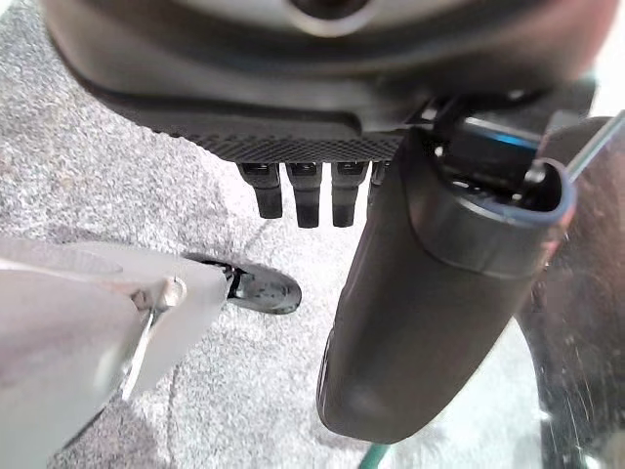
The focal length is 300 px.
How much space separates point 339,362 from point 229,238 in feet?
1.417

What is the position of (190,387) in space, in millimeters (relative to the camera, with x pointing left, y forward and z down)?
(207, 450, 214)

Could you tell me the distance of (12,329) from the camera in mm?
119

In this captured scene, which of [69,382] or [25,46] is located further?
[25,46]

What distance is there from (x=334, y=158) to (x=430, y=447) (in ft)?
2.011

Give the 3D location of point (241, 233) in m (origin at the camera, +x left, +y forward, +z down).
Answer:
(0.140, 0.485, -0.024)

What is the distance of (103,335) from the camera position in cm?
16.2

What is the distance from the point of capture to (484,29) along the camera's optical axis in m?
0.041

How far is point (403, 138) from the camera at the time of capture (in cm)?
6.1

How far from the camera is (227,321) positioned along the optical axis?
0.473 meters

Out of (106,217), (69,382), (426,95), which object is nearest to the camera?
(426,95)

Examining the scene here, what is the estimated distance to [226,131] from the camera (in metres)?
0.065

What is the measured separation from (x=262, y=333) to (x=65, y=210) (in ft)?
1.106

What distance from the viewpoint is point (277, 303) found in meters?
0.474

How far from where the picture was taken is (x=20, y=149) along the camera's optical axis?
16.21 inches

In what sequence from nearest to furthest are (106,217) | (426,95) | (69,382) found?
(426,95) → (69,382) → (106,217)

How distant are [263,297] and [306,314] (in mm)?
90

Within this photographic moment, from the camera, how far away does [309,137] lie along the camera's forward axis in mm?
67

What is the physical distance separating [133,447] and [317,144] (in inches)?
21.14

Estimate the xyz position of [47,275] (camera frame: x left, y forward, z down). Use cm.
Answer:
(14.5, 15.2, 1.4)

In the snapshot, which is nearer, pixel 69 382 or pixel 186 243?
pixel 69 382

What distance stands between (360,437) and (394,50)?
0.346ft

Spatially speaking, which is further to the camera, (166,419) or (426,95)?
(166,419)
